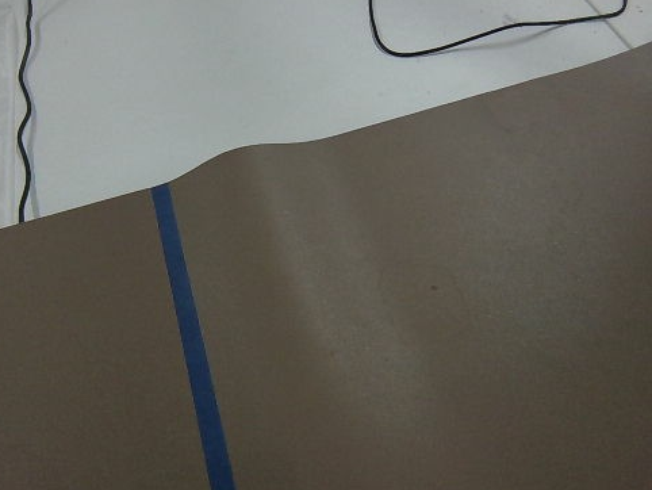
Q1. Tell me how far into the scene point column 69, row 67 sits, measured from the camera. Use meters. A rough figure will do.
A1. 0.59 meters

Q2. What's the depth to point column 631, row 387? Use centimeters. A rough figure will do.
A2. 27 centimeters

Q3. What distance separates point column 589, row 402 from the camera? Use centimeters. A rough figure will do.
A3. 27 centimeters

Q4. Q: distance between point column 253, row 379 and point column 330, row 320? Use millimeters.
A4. 46 millimeters

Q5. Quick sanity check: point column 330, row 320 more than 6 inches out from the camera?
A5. yes

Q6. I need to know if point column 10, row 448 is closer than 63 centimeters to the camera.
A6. yes

